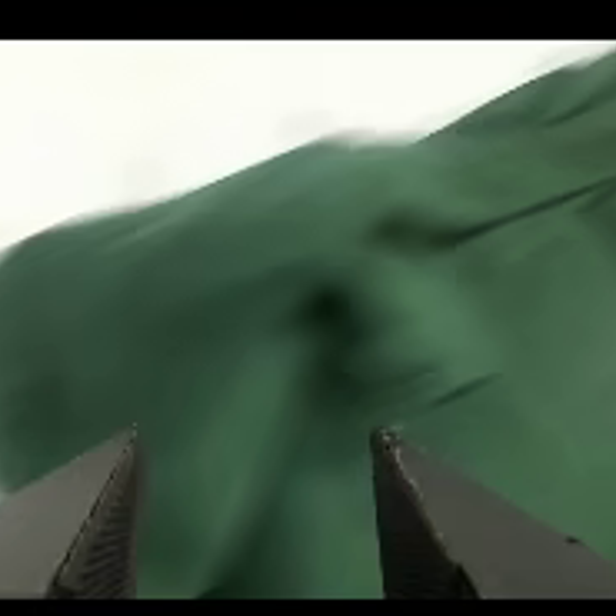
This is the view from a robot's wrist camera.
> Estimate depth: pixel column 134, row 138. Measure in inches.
11.5 in.
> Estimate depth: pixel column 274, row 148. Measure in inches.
13.0 in.
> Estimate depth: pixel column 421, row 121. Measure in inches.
14.9 in.
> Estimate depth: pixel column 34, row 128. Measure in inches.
10.6 in.
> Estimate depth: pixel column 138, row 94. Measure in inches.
11.5 in.
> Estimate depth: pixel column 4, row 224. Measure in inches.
10.5 in.
